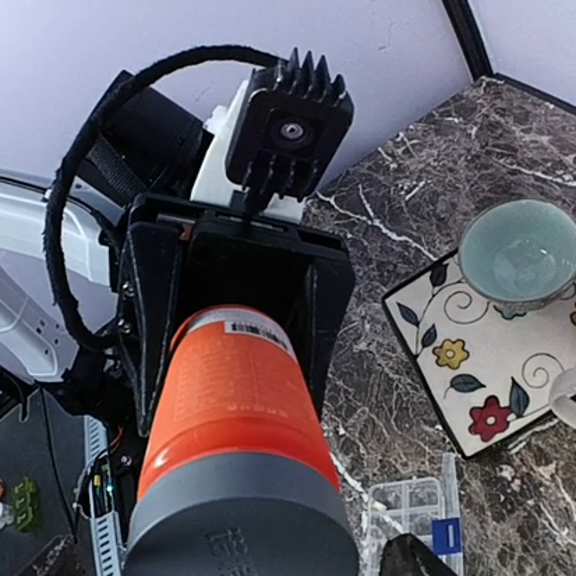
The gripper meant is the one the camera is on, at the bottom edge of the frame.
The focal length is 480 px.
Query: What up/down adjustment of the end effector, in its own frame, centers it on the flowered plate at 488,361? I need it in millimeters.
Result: Down 117 millimeters.
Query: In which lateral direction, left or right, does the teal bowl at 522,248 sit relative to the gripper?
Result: Right.
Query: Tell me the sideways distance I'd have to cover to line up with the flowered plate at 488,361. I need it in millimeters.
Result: Right 233 millimeters.
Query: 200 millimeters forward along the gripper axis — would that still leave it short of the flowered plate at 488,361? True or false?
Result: True.
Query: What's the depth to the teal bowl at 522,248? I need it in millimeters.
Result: Approximately 394 millimeters.
